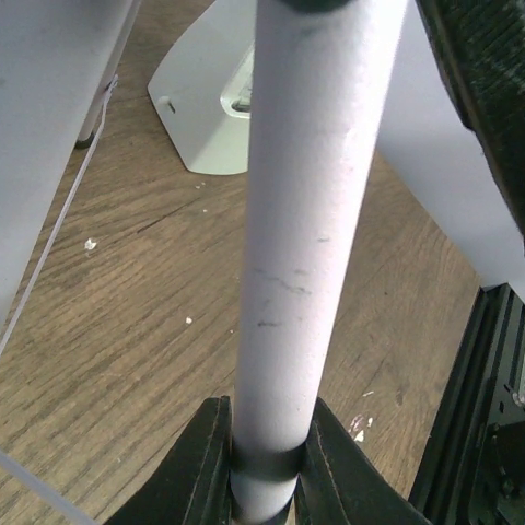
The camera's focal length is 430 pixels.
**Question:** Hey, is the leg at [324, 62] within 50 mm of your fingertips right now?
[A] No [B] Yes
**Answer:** A

